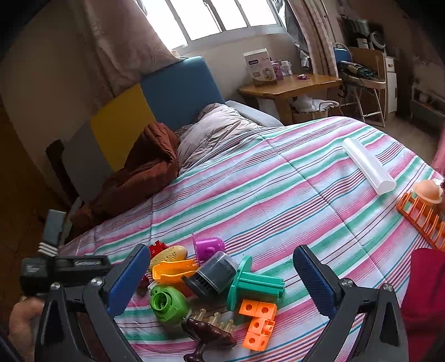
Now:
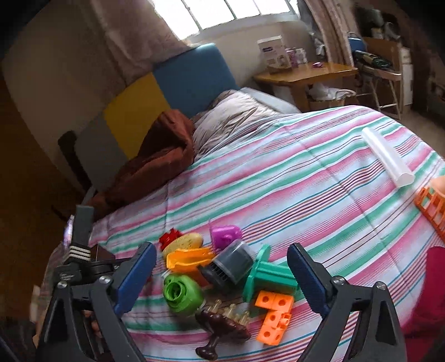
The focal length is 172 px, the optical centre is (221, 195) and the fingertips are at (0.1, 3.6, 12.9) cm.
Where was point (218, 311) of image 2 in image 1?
[203, 319]
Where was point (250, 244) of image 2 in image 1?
[232, 255]
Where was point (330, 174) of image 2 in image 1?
[311, 185]
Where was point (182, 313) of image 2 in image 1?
[168, 323]
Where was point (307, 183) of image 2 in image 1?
[288, 195]
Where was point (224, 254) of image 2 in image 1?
[207, 266]
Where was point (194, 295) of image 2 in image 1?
[180, 304]
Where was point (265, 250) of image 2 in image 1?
[246, 261]
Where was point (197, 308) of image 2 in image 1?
[183, 318]
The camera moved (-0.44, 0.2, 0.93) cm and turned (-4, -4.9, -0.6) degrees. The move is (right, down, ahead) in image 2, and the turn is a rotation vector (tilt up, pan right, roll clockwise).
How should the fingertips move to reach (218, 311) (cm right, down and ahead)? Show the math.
Same point in image 1: (203, 319)
Lens distortion: too large to triangulate
Estimated depth ≈ 15.0 cm
Right of the camera ≈ -0.3 cm
Down from the camera ≈ 12.2 cm
Offset = (right, down, depth) − fingertips = (-0.3, 12.2, 15.0) − (0.1, 3.6, 12.9) = (-0.4, 8.6, 2.1) cm
Between the fingers? no
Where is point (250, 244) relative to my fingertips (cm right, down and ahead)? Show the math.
Same point in image 1: (232, 255)
Lens distortion: small
Without the rotation = (232, 255) rotated by (4, 4.9, 0.6) degrees = (246, 242)
Shift in x = 246 − 250 = -4 px, too small to triangulate
Estimated depth ≈ 23.7 cm
Right of the camera ≈ 4.1 cm
Down from the camera ≈ 7.0 cm
Offset = (right, down, depth) − fingertips = (4.1, 7.0, 23.7) − (0.1, 3.6, 12.9) = (4.0, 3.4, 10.8) cm
Between the fingers? no
